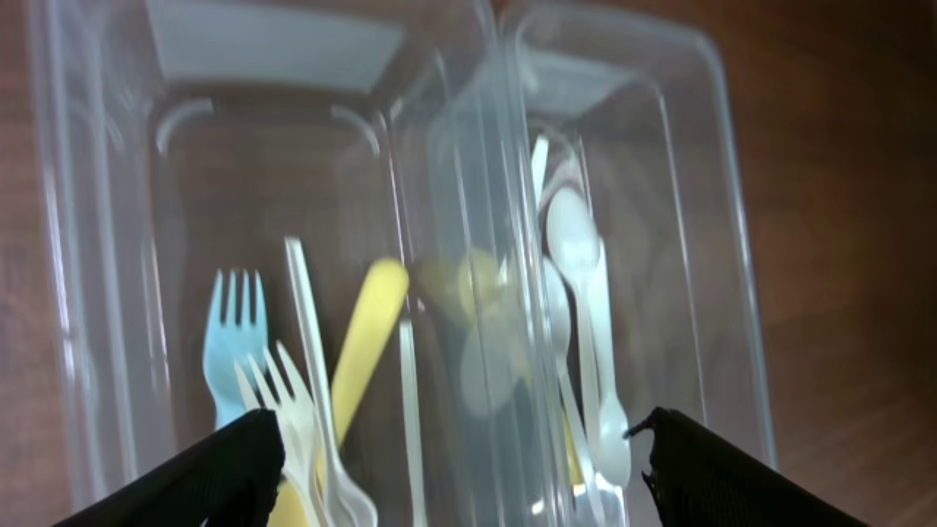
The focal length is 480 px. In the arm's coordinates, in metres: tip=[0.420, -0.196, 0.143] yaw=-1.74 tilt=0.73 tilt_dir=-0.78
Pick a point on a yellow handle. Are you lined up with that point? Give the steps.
Yellow handle: at (366, 340)
Going straight down, the gripper lands at: (321, 367)
Offset right in the image ≈ 0.020 m
Offset up in the image ≈ 0.014 m
Image right, in the arm's axes = (cos(yaw), sin(yaw)) = (cos(-1.74), sin(-1.74)) = (-0.168, -0.986)
Image up, in the arm's axes = (-sin(yaw), cos(yaw)) = (0.986, -0.168)
Move = offset right × image right + offset up × image up = 0.020 × (-0.168, -0.986) + 0.014 × (0.986, -0.168) = (0.010, -0.022) m
Target = tip + move = (0.420, -0.196) + (0.010, -0.022) = (0.430, -0.218) m
Distance to move = √(0.010² + (-0.022)²) = 0.024 m
Lined up (within 0.02 m)? 0.024 ≥ 0.02, so no
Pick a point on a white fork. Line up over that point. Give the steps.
White fork: at (281, 398)
Going straight down, the gripper lands at: (321, 367)
Offset right in the image ≈ -0.017 m
Offset up in the image ≈ -0.013 m
Image right, in the arm's axes = (cos(yaw), sin(yaw)) = (cos(-1.74), sin(-1.74)) = (-0.168, -0.986)
Image up, in the arm's axes = (-sin(yaw), cos(yaw)) = (0.986, -0.168)
Move = offset right × image right + offset up × image up = -0.017 × (-0.168, -0.986) + (-0.013) × (0.986, -0.168) = (-0.010, 0.019) m
Target = tip + move = (0.420, -0.196) + (-0.010, 0.019) = (0.410, -0.177) m
Distance to move = √((-0.010)² + 0.019²) = 0.021 m
Lined up already (within 0.02 m)? 0.021 ≥ 0.02, so no
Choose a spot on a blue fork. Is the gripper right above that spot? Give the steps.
Blue fork: at (232, 340)
Going straight down, the gripper lands at: (321, 367)
Offset right in the image ≈ -0.040 m
Offset up in the image ≈ 0.013 m
Image right, in the arm's axes = (cos(yaw), sin(yaw)) = (cos(-1.74), sin(-1.74)) = (-0.168, -0.986)
Image up, in the arm's axes = (-sin(yaw), cos(yaw)) = (0.986, -0.168)
Move = offset right × image right + offset up × image up = -0.040 × (-0.168, -0.986) + 0.013 × (0.986, -0.168) = (0.020, 0.037) m
Target = tip + move = (0.420, -0.196) + (0.020, 0.037) = (0.440, -0.159) m
Distance to move = √(0.020² + 0.037²) = 0.042 m
Lined up (within 0.02 m)? 0.042 ≥ 0.02, so no
